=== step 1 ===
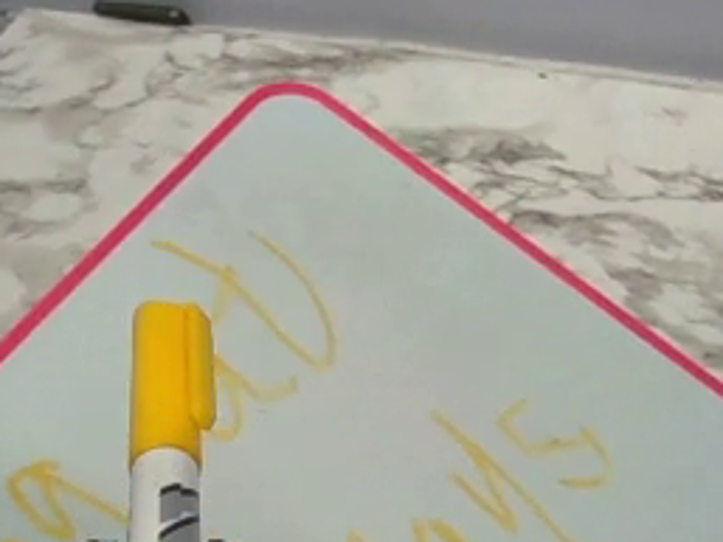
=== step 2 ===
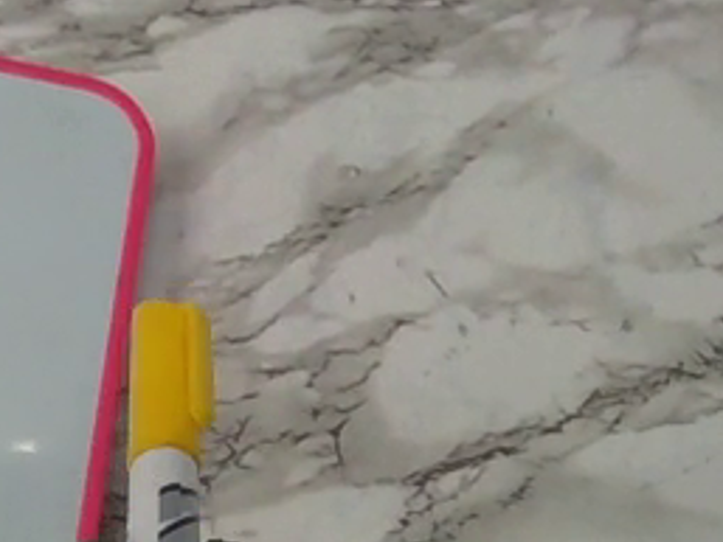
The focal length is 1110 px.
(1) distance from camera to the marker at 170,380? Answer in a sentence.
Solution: It's about 0.170 m away.
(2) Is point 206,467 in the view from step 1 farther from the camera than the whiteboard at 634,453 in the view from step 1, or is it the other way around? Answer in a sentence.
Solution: The whiteboard at 634,453 in the view from step 1 is farther.
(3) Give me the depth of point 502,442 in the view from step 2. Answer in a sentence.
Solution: Point 502,442 in the view from step 2 sits about 0.319 m away.
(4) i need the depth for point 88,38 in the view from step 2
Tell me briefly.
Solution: Estimated at 0.424 m.
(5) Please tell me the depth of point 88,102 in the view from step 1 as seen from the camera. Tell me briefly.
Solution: 0.753 m or so.
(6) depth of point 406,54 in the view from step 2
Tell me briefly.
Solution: About 0.394 m from the camera.
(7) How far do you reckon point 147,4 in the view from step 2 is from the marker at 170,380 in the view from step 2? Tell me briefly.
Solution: Somewhere around 0.287 m.
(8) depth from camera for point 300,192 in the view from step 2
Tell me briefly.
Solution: About 0.373 m from the camera.
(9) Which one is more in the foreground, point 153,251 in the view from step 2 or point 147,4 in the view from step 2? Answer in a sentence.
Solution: Point 153,251 in the view from step 2 is closest.
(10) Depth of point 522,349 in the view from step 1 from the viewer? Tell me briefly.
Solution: About 0.431 m.
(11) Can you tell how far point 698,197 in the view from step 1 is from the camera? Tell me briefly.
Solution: Approximately 0.610 m.
